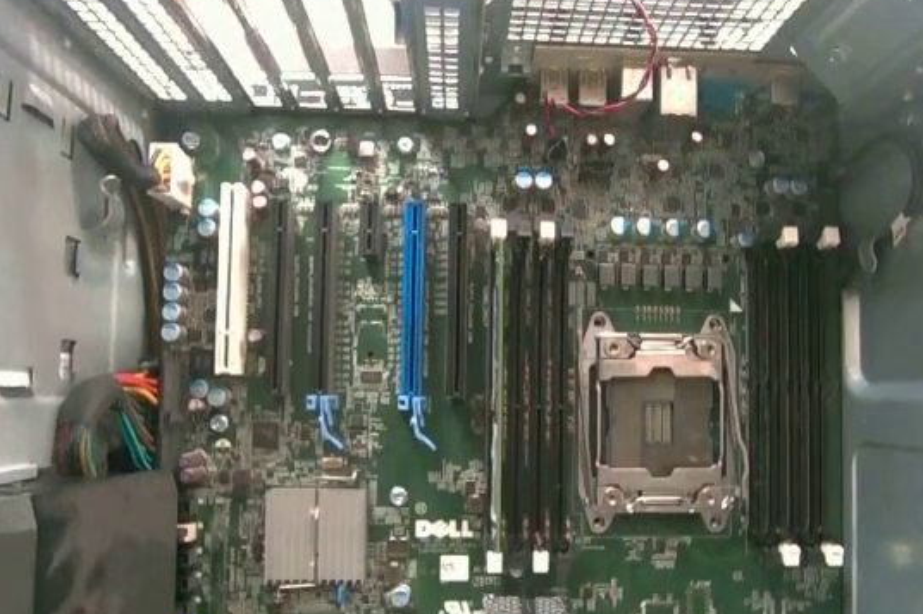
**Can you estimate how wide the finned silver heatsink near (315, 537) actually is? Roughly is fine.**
Somewhere near 4 centimetres.

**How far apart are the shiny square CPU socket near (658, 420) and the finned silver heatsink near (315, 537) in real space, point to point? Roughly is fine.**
Around 17 centimetres.

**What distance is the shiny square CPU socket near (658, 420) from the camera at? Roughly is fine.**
I'd estimate 32 centimetres.

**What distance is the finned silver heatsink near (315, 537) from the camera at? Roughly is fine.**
Looks like 30 centimetres.

